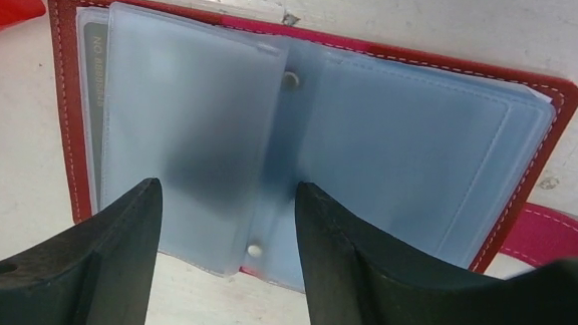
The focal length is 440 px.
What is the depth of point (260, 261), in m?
0.171
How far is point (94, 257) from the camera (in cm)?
8.0
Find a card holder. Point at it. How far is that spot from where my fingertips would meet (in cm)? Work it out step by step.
Where the fingertips would meet: at (226, 188), depth ≈ 14.9 cm
Card holder: at (246, 112), depth ≈ 13.8 cm
Forward = object depth - fingertip depth = 13.8 - 14.9 = -1.1 cm
Right of the fingertips ≈ 0.6 cm
Down from the fingertips ≈ -2.5 cm
Total distance = √(forward² + right² + down²) = √((-1.1)² + 0.6² + (-2.5)²) = 2.8 cm
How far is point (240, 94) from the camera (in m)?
0.135
